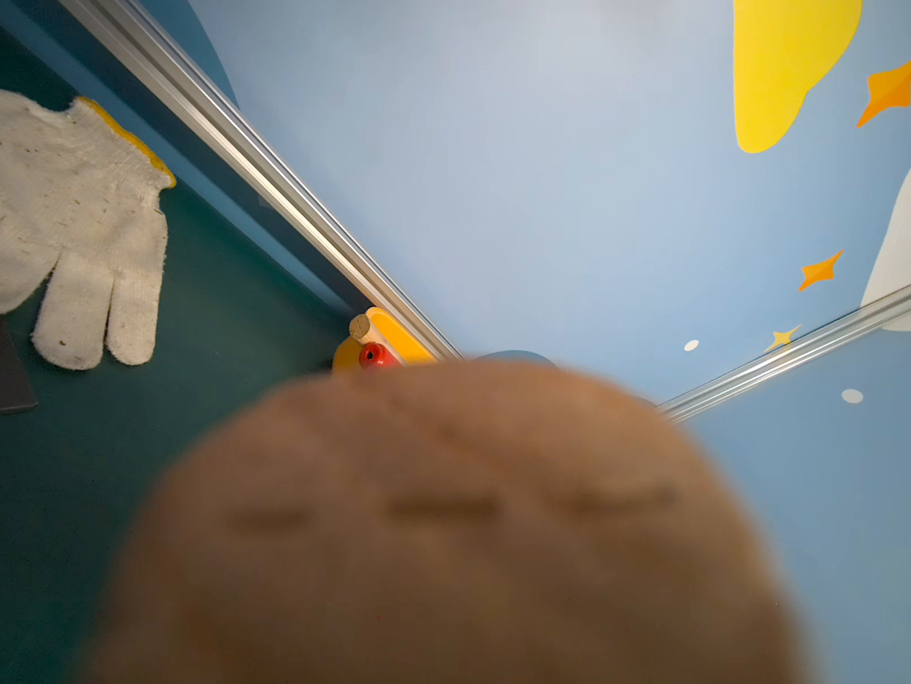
Query: tool tip to the white work glove, distance please
Give it in cm. Reply in plain English.
Result: My estimate: 30.7 centimetres.
